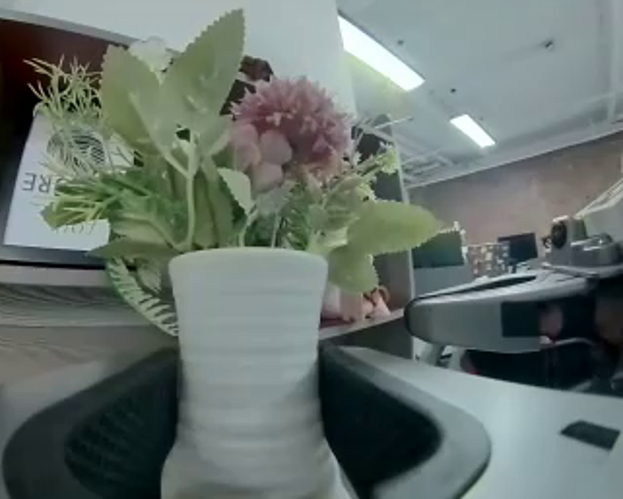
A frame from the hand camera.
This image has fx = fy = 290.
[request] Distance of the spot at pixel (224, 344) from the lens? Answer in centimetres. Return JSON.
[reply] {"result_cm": 9.6}
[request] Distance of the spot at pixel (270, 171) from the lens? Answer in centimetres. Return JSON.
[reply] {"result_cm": 10.7}
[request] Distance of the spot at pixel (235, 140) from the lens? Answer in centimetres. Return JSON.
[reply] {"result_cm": 10.2}
